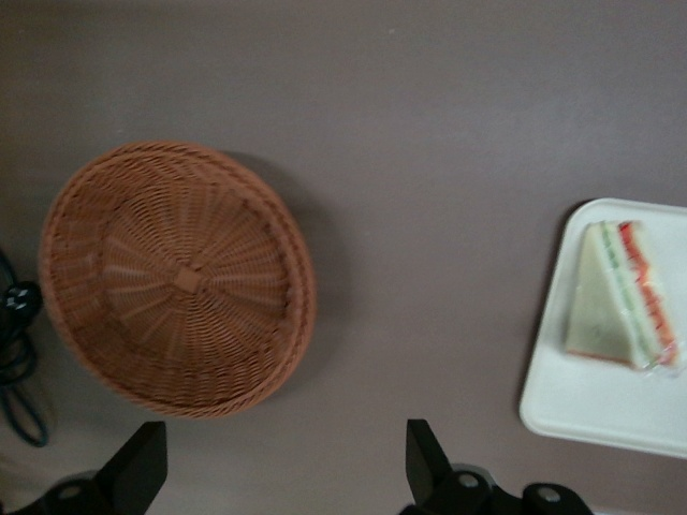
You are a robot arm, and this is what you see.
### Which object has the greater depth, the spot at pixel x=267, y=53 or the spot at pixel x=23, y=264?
The spot at pixel x=23, y=264.

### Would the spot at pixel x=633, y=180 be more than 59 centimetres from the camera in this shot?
Nope.

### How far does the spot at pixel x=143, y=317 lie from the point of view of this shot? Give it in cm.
44.1 centimetres.

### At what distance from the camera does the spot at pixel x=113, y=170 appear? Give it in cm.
38.4 centimetres.

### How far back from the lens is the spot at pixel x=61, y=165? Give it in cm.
42.8 centimetres.

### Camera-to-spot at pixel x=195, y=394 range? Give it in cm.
42.3 centimetres.

